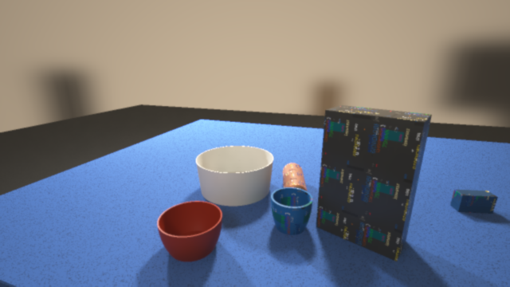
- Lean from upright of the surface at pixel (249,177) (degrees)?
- 5°
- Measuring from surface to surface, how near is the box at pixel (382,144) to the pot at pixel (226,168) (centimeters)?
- 13.9 cm
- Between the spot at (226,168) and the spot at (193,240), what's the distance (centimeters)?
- 34.9 cm
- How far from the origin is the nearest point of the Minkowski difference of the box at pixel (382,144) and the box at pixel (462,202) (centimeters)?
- 18.8 cm
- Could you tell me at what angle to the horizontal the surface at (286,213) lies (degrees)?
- 87°
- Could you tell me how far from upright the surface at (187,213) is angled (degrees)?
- 9°
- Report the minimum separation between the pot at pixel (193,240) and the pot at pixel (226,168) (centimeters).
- 8.0 cm
